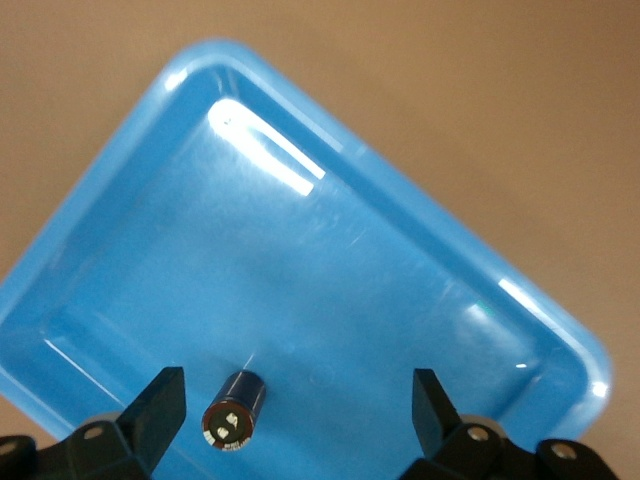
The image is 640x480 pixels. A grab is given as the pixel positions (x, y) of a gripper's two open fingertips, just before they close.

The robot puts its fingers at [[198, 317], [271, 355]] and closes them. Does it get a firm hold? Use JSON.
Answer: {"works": false, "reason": "misses"}

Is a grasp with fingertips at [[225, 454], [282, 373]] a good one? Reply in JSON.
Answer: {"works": true}

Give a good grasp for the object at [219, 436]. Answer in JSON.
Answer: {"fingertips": [[202, 383], [275, 419]]}

